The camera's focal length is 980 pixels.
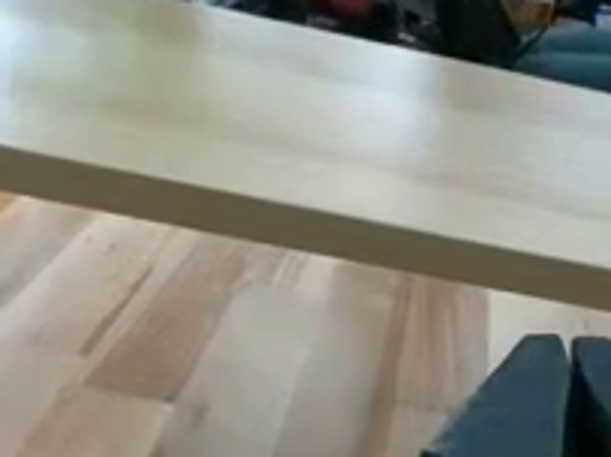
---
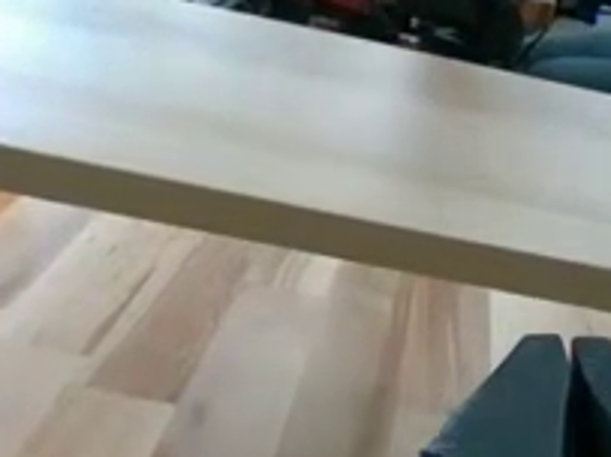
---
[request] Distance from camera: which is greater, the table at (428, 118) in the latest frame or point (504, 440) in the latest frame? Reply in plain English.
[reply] My answer is the table at (428, 118) in the latest frame.
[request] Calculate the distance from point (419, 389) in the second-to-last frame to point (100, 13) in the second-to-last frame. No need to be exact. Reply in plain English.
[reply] 21 cm
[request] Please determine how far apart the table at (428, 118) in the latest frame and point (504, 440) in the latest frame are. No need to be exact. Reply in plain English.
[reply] Just about 25 cm.
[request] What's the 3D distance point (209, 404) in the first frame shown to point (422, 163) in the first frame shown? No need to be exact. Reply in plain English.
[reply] That's roughly 17 cm.
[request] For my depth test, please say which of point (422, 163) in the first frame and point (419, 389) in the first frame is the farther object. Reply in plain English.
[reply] The farther one is point (419, 389) in the first frame.
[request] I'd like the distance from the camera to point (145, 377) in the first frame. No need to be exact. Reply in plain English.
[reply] 42 cm, roughly.
